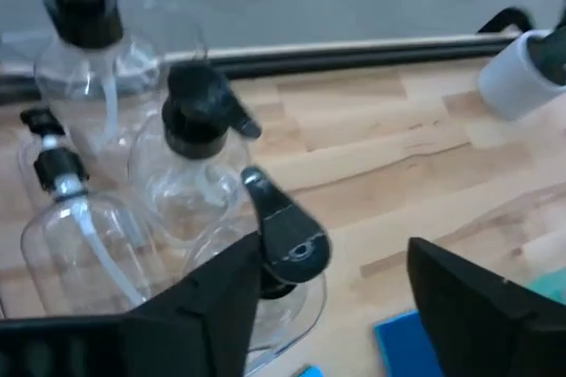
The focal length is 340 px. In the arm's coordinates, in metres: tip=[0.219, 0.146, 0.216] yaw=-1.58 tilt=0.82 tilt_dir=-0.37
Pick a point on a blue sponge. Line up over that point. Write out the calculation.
Blue sponge: pixel (406, 349)
Spot straight below the gripper: (232, 305)
Offset right in the picture: about 0.163 m
Offset up in the picture: about -0.035 m
Picture right, in the arm's axes = (cos(yaw), sin(yaw)) = (cos(-1.58), sin(-1.58)) = (-0.009, -1.000)
Picture up, in the arm's axes = (-sin(yaw), cos(yaw)) = (1.000, -0.009)
Move = offset right * picture right + offset up * picture up = 0.163 * (-0.009, -1.000) + (-0.035) * (1.000, -0.009) = (-0.036, -0.163) m
Goal = tip + move = (0.219, 0.146) + (-0.036, -0.163) = (0.183, -0.017) m
Distance to move = sqrt((-0.036)^2 + (-0.163)^2) = 0.167 m
Lined up before the move (within 0.02 m)? 0.167 >= 0.02, so no
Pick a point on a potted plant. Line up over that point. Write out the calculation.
Potted plant: pixel (529, 73)
Spot straight below the gripper: (232, 305)
Offset right in the picture: about 0.326 m
Offset up in the picture: about 0.275 m
Picture right, in the arm's axes = (cos(yaw), sin(yaw)) = (cos(-1.58), sin(-1.58)) = (-0.009, -1.000)
Picture up, in the arm's axes = (-sin(yaw), cos(yaw)) = (1.000, -0.009)
Move = offset right * picture right + offset up * picture up = 0.326 * (-0.009, -1.000) + 0.275 * (1.000, -0.009) = (0.272, -0.328) m
Goal = tip + move = (0.219, 0.146) + (0.272, -0.328) = (0.491, -0.182) m
Distance to move = sqrt(0.272^2 + (-0.328)^2) = 0.426 m
Lined up before the move (within 0.02 m)? 0.426 >= 0.02, so no
